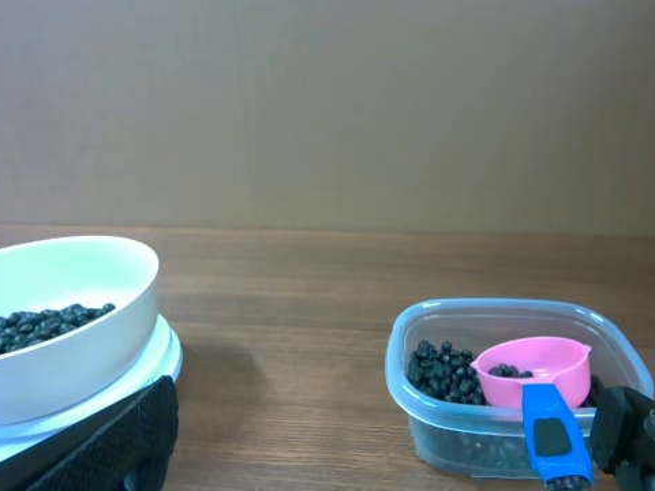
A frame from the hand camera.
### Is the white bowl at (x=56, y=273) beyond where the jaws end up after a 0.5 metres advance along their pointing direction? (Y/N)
N.

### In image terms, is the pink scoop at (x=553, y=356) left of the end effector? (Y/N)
N.

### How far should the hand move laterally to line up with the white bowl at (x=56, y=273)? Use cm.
28.2 centimetres to the left.

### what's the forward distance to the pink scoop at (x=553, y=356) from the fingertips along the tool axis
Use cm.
~18.8 centimetres.

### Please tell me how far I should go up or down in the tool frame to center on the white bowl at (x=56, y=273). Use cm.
10.2 centimetres down.

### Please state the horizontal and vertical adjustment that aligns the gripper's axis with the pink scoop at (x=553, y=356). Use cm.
11.6 centimetres to the right; 13.6 centimetres down.

